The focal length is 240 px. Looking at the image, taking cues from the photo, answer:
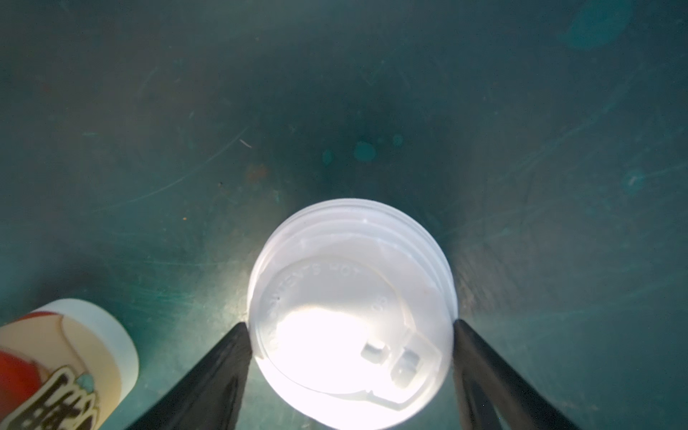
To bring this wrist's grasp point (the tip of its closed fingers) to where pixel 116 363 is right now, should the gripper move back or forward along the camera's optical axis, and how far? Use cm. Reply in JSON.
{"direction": "forward", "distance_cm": 1.8}

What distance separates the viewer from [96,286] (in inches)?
4.68

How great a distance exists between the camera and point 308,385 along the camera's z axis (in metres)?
0.09

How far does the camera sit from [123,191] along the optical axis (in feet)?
0.35

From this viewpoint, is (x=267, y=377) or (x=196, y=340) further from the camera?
(x=196, y=340)

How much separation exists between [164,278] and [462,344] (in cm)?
13.2

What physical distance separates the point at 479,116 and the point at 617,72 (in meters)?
0.05

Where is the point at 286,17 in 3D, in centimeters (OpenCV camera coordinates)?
(-2.1, -6.4, 8.9)

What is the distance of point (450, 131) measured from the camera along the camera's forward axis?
3.67 inches

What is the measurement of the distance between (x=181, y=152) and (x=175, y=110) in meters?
0.02

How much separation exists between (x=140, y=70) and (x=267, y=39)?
54 mm

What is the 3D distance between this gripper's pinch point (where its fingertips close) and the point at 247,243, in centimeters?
5.7

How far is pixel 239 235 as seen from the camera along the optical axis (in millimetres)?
108

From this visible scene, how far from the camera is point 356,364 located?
8.4 centimetres

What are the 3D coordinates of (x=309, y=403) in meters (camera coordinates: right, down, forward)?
(-0.013, 0.069, 0.089)

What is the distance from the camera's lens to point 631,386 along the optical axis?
0.357 feet

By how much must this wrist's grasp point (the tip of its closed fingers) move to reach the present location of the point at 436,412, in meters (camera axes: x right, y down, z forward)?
(0.045, 0.046, 0.024)

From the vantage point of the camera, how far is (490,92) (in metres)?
0.09

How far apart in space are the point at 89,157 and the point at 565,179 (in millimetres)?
199

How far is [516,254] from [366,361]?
0.242ft

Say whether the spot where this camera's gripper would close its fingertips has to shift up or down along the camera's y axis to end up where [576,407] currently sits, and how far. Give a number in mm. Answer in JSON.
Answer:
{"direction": "down", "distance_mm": 39}

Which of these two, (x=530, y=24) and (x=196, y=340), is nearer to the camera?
(x=530, y=24)

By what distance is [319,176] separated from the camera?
10.0cm

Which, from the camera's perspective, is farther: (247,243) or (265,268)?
(247,243)

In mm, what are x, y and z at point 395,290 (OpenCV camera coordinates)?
(17, 27, 80)
